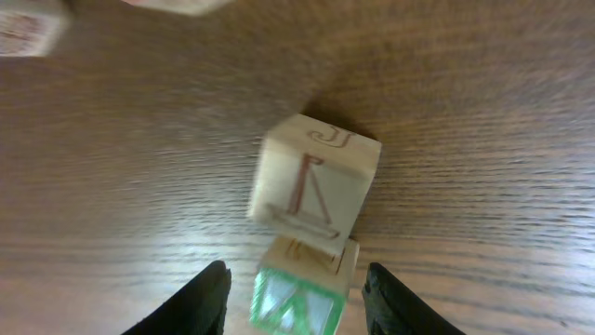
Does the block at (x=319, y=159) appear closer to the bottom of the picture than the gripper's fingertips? No
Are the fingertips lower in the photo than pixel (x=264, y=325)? No
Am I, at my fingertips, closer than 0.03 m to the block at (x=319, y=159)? No
